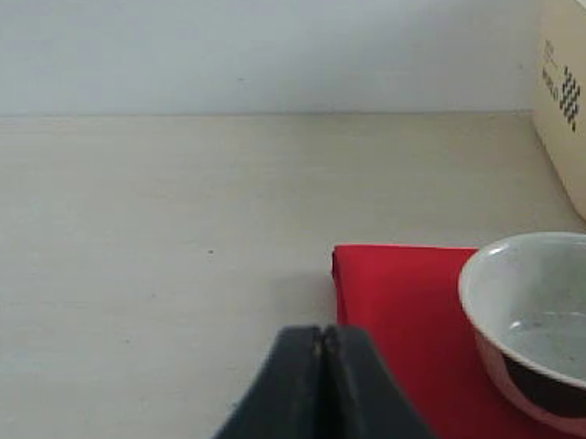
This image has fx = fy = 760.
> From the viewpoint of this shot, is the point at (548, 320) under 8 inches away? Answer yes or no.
no
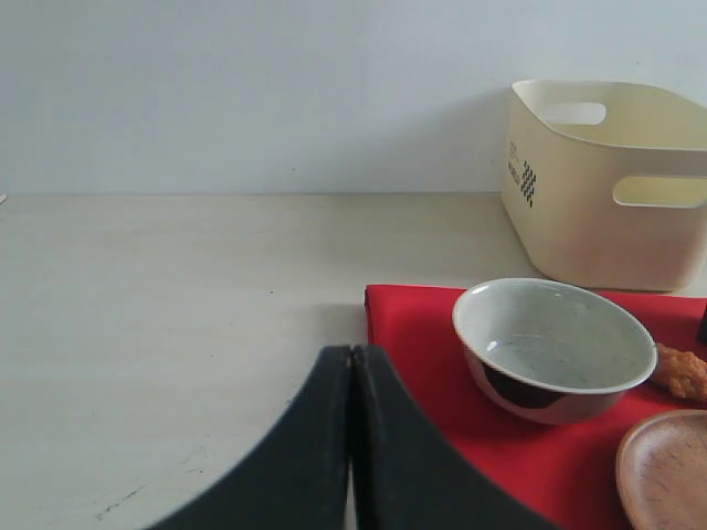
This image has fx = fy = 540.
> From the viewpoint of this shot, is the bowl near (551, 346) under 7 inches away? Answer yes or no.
no
